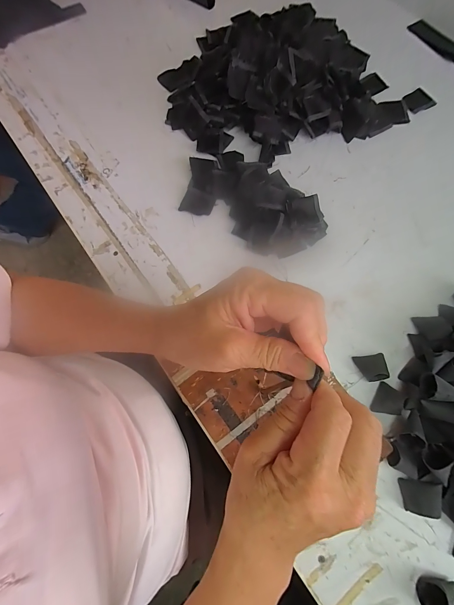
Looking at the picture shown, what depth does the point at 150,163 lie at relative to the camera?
1.647 feet

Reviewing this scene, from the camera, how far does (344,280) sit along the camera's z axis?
42.5 cm

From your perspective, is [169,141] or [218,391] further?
[169,141]

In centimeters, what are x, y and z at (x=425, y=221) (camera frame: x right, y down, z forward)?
(33.6, -13.7, 46.6)

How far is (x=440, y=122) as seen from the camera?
0.523 meters

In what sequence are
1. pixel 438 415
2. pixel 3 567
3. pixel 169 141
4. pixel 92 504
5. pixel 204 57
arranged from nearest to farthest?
pixel 3 567, pixel 92 504, pixel 438 415, pixel 169 141, pixel 204 57

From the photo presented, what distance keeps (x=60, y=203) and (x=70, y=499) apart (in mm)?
463

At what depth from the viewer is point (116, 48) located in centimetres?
58.6

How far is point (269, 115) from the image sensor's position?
480 millimetres

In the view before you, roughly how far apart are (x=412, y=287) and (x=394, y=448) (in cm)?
23.5

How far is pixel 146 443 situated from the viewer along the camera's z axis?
12.09 inches

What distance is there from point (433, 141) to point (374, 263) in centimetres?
28.6

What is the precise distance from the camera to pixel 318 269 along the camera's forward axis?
0.426 meters

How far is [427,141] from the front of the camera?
51.1 centimetres

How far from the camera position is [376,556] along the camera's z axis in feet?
1.064

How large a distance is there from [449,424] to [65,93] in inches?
33.75

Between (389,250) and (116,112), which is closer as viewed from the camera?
(389,250)

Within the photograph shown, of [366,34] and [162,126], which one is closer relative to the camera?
[162,126]

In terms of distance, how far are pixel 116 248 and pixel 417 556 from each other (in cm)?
57.4

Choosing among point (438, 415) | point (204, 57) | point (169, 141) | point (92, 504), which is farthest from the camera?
point (204, 57)

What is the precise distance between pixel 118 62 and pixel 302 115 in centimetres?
40.4

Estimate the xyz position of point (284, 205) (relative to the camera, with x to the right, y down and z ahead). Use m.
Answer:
(0.090, -0.151, 0.430)

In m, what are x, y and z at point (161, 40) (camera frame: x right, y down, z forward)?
(-0.142, -0.575, 0.604)
